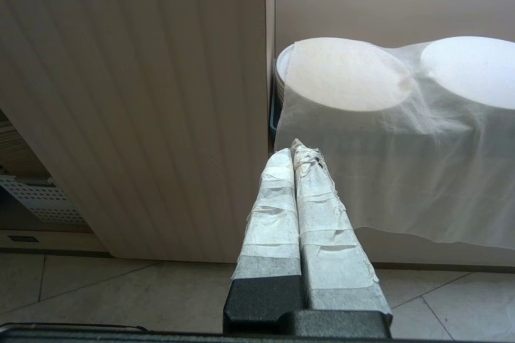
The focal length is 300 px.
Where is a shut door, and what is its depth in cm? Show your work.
Pixel: (142, 119)
Edge pixels: (18, 131), (266, 131)
Size in pixels = 266 - 18 = 248 px
Physical size ≈ 39.5 cm
Distance = focal length · physical size / size in pixels = 300 · 39.5 / 248 = 47.8 cm
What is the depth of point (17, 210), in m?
0.822
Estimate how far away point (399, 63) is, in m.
0.550
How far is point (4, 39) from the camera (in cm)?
37.0
